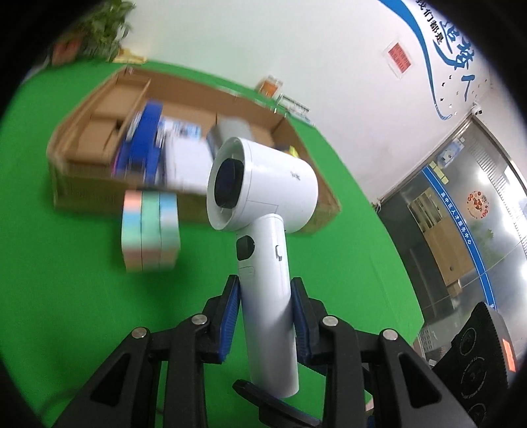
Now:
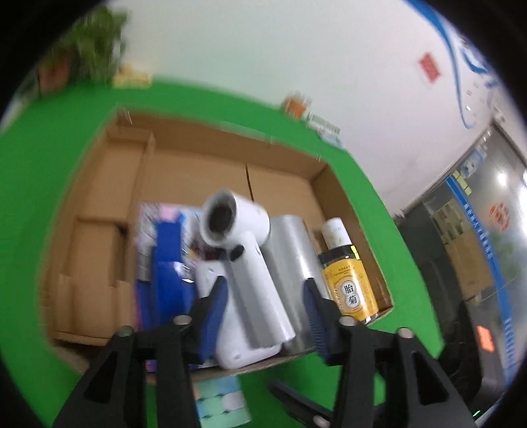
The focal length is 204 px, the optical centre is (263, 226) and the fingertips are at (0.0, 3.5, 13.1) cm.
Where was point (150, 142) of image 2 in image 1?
[148, 84]
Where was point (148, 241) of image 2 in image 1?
[135, 127]
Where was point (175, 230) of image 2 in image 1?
[155, 119]
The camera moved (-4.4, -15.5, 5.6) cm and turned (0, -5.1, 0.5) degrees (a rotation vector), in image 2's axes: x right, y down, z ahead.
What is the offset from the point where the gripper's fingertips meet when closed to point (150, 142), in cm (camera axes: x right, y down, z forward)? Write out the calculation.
Same point in image 1: (148, 84)
Lens distortion: too large to triangulate
Depth ≈ 23.5 cm
Right of the camera ≈ -15.9 cm
Down from the camera ≈ -11.9 cm
From the fingertips = (right, down, depth) − fingertips = (-15.9, -11.9, 23.5) − (0.0, 3.5, 13.1) = (-15.9, -15.4, 10.4) cm
Between the fingers? no
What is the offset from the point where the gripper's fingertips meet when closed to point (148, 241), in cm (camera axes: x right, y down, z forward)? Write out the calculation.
Same point in image 1: (135, 127)
Lens distortion: too large to triangulate
Depth ≈ 18.1 cm
Right of the camera ≈ -11.6 cm
Down from the camera ≈ 1.5 cm
From the fingertips = (right, down, depth) − fingertips = (-11.6, 1.5, 18.1) − (0.0, 3.5, 13.1) = (-11.6, -2.0, 5.0) cm
Between the fingers? no
